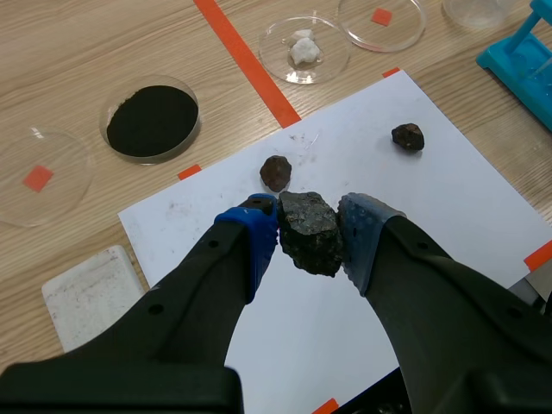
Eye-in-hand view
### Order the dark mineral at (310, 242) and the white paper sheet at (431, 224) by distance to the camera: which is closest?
That's the dark mineral.

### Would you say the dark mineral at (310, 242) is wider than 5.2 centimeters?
no

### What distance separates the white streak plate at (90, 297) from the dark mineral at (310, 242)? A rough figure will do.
My estimate is 19 centimeters.

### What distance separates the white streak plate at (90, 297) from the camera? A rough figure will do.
It's about 24 centimeters away.

